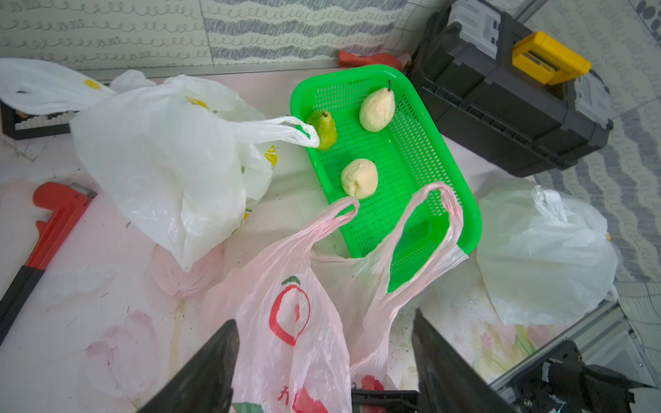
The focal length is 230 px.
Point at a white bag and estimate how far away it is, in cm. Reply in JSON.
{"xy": [547, 258], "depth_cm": 41.1}
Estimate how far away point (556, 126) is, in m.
0.461
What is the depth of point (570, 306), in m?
0.394
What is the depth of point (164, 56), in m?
0.445
